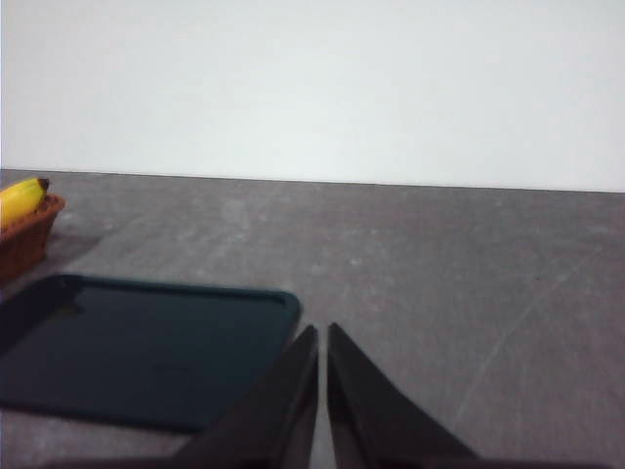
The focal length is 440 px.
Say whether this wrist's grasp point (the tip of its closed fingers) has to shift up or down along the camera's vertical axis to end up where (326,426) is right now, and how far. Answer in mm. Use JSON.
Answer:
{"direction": "down", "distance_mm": 94}

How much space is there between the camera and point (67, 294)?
1.390ft

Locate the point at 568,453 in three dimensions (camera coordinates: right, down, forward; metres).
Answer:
(0.148, 0.132, 0.263)

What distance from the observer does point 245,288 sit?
0.425 meters

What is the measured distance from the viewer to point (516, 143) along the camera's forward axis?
65.7 cm

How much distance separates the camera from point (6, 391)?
0.308m

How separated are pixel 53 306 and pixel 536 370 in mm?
414

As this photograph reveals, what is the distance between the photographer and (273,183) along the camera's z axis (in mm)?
735

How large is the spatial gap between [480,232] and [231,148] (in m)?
0.417

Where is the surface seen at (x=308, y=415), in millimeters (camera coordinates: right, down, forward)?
(-3, 40, 98)

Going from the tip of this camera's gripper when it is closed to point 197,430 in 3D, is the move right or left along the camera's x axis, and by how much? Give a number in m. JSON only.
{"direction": "left", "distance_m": 0.077}

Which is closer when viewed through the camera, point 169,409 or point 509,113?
point 169,409

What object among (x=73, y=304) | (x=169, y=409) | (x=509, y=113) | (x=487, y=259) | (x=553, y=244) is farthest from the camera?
(x=509, y=113)

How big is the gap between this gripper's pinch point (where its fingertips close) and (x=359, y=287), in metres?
0.316

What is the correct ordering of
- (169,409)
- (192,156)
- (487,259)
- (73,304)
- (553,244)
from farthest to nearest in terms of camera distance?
(192,156) > (553,244) > (487,259) > (73,304) > (169,409)

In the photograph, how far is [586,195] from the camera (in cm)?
66.1

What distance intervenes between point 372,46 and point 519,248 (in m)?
0.350

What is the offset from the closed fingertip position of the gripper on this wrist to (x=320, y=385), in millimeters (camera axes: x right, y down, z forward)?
(-1, 80, 193)

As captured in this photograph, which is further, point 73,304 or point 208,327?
point 73,304

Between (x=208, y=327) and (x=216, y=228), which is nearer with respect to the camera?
(x=208, y=327)

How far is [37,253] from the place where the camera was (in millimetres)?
481

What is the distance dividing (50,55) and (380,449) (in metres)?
0.858

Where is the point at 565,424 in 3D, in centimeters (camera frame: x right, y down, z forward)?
(15.7, 12.3, 28.3)

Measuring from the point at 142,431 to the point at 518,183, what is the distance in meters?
0.612

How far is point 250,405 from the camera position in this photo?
80 mm

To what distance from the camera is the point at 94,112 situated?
2.461ft

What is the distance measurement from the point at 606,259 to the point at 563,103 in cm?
25.8
